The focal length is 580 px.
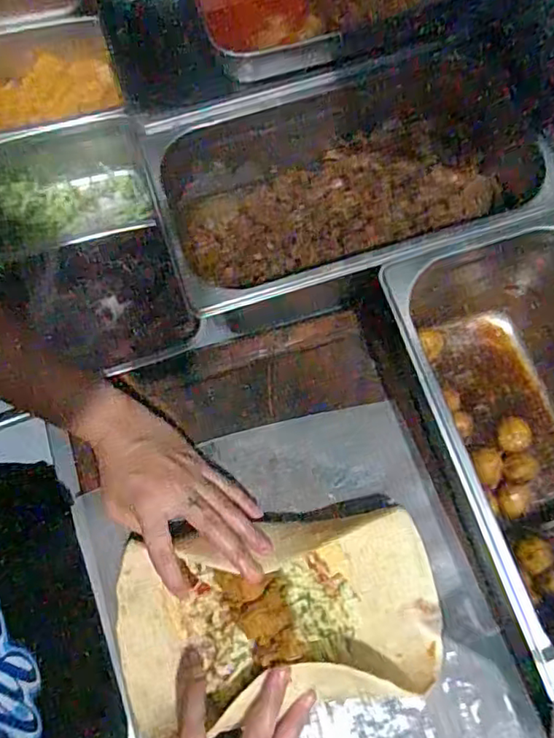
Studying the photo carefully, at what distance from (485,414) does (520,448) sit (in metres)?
0.04

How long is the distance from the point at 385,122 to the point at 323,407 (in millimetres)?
268

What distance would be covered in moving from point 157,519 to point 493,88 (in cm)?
44.9

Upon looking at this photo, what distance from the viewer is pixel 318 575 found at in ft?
1.54

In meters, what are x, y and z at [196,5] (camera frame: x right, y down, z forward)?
(-0.080, -0.356, 0.568)

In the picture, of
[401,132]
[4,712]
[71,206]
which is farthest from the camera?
[71,206]

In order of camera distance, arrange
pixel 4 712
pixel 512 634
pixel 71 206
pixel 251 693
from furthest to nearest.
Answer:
1. pixel 71 206
2. pixel 512 634
3. pixel 251 693
4. pixel 4 712

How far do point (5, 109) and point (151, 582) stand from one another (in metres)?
0.52

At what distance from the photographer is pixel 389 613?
18.93 inches

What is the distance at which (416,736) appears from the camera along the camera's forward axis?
0.45m

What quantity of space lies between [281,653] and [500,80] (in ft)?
1.60

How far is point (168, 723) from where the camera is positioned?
0.43 m

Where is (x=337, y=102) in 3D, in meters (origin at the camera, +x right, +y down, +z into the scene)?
(0.053, -0.235, 0.518)

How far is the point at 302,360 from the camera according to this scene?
1.795 feet

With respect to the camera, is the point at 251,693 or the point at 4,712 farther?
the point at 251,693

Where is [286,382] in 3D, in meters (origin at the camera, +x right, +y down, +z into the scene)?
(0.008, 0.012, 0.539)

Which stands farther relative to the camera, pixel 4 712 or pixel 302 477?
pixel 302 477

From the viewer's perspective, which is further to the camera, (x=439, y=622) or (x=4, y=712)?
(x=439, y=622)

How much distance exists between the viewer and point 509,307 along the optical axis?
22.85 inches

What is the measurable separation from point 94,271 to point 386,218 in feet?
0.90

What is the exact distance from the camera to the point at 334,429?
0.53 metres

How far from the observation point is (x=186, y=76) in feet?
2.09

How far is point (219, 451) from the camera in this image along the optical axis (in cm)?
51.0
